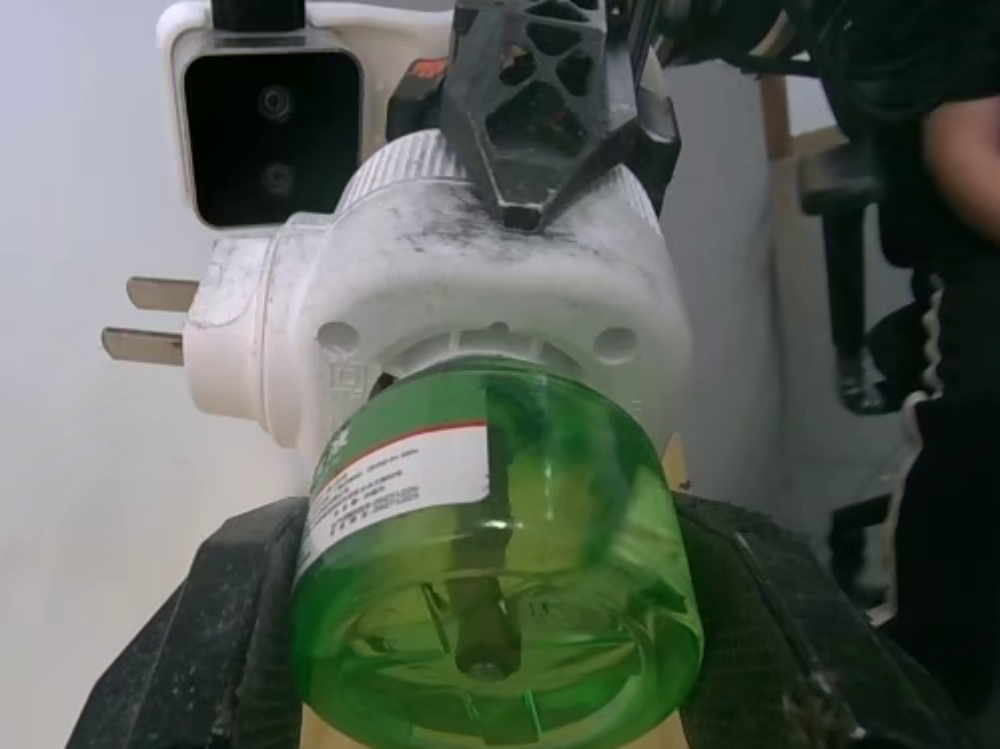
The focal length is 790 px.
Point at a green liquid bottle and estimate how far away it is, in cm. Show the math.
Location: (493, 609)
Endpoints: (299, 563), (686, 563)
Size in the image = 686 - 299 = 387 px
Physical size ~ 3.7 cm
Distance from the camera = focal length * physical size / size in the image = 790 * 3.7 / 387 = 7.6 cm
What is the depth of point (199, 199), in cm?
18.8
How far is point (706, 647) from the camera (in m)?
0.08
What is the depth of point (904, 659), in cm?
6.4
